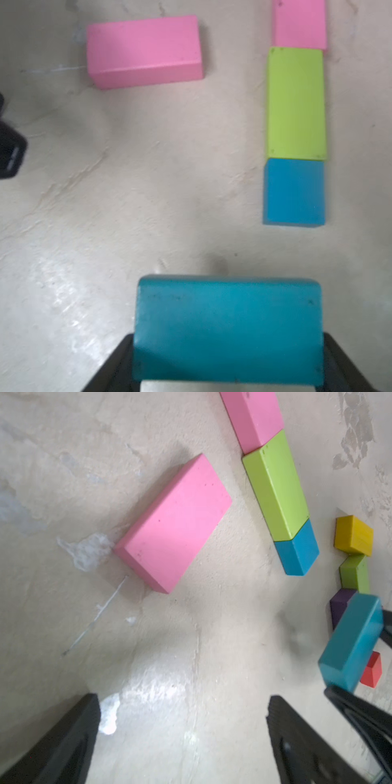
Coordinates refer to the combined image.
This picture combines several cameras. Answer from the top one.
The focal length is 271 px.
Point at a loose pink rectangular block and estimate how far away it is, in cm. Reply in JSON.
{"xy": [145, 49], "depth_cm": 14.7}
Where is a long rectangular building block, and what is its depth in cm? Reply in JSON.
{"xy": [228, 332], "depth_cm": 8.8}
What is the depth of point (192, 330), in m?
0.088
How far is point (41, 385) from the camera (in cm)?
12.7
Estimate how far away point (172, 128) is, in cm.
15.4
